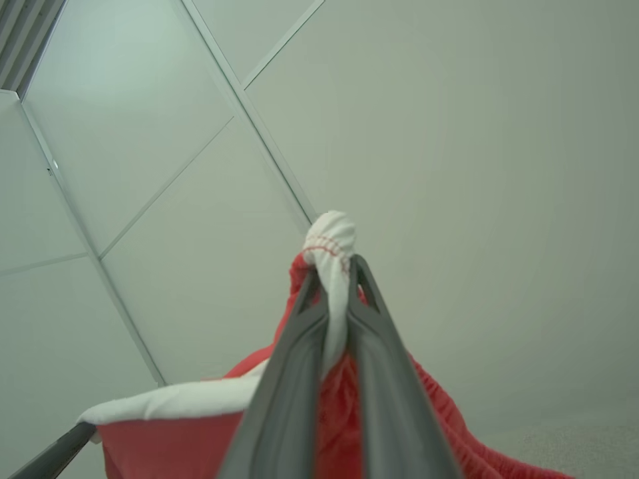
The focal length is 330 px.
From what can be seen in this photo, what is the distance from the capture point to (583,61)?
0.399 metres

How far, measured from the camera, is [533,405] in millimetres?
519

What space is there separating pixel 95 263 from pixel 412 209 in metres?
0.878

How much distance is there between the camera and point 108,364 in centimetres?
85.2

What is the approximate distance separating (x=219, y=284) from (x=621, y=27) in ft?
2.601

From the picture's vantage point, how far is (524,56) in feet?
1.375

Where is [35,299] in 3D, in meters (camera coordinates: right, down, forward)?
(-0.689, 0.145, 0.797)

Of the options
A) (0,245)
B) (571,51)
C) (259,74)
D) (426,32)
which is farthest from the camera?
(0,245)

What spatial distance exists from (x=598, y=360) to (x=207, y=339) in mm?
766

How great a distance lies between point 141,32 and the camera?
27.82 inches

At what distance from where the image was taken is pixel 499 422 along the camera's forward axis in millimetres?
550

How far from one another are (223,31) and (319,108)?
0.259 meters

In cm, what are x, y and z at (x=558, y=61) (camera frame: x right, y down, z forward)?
(31.1, -23.2, 40.8)

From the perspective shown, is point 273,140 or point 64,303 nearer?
point 273,140

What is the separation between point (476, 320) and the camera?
0.523 meters

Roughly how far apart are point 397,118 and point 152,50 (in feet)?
1.848

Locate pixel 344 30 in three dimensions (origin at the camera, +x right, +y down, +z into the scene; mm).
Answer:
(41, -334, 519)

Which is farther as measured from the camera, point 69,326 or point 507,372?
point 69,326

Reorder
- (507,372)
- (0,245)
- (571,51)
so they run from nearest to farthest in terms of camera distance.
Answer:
(571,51), (507,372), (0,245)

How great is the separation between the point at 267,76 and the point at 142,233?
0.501 metres

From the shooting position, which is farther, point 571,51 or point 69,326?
point 69,326

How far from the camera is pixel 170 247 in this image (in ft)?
2.579

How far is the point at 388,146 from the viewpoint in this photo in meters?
0.514
